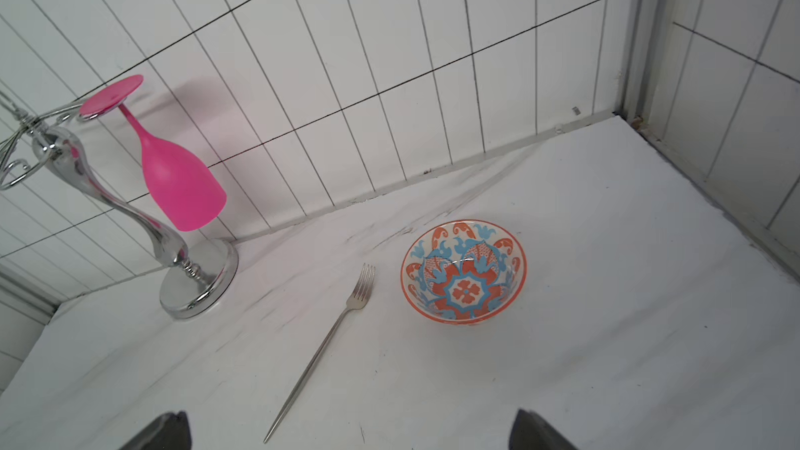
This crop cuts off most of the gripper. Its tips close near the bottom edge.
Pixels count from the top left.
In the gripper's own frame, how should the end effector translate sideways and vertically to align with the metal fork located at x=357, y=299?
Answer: It's 7 mm right and 173 mm down.
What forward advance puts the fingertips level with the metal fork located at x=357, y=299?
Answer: 299 mm more.
